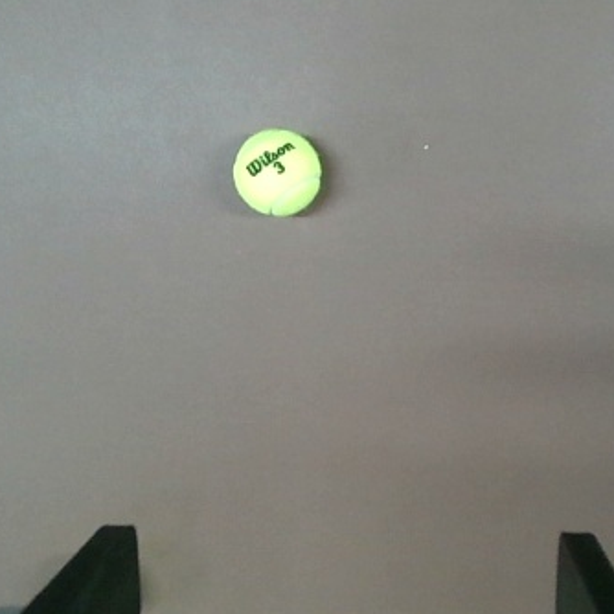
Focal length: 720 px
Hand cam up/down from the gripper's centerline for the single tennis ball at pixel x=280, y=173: up
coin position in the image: coin not found
